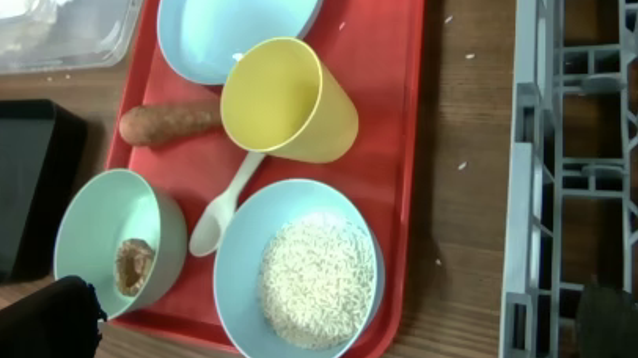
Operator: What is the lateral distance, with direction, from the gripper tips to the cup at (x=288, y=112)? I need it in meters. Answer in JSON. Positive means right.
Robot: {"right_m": -0.035}
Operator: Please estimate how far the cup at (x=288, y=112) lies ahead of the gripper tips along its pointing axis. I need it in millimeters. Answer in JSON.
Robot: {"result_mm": 269}
